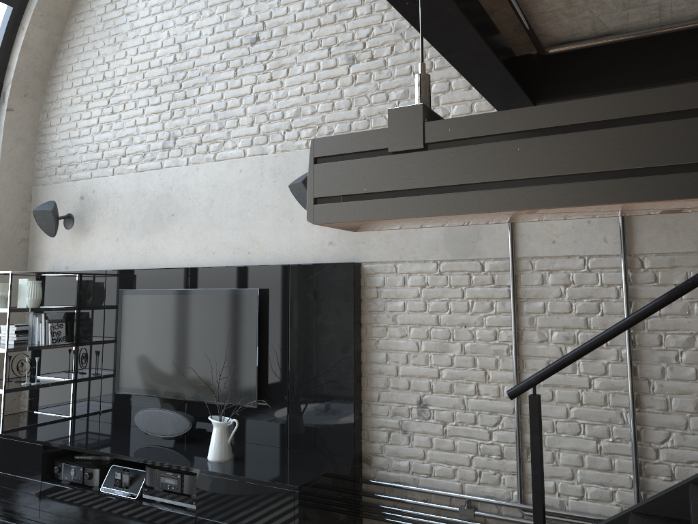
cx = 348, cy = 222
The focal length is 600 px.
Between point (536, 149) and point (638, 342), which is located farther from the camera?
point (638, 342)

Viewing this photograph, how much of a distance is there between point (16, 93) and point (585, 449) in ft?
17.3

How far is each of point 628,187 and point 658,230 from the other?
8.92 feet

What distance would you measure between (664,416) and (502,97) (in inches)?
72.8

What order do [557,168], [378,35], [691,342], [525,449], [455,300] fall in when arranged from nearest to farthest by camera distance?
[557,168] < [691,342] < [525,449] < [455,300] < [378,35]

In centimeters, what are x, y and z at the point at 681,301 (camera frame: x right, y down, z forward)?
(164, 39, 296)

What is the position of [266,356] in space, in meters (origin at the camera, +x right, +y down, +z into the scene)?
(-0.54, 0.88, 3.98)

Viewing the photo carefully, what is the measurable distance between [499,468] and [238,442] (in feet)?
5.61

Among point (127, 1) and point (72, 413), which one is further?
point (127, 1)

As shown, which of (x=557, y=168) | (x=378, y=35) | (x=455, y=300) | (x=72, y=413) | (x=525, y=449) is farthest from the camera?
(x=72, y=413)

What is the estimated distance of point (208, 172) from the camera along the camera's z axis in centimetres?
451

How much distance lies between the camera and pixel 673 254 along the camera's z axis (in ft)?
9.84

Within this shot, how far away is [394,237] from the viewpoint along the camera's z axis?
3726mm

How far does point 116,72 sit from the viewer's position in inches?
202

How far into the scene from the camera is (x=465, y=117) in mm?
723

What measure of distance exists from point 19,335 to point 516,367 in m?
3.84

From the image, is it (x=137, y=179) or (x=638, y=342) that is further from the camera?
(x=137, y=179)

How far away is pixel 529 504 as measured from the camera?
3199 mm

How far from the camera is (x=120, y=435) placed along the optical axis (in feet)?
13.8

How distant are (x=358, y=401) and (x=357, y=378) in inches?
5.6

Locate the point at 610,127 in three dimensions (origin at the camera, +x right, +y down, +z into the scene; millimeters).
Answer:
(281, -103, 648)

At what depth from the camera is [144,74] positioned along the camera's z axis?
4.95m

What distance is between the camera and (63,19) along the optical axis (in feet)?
18.0
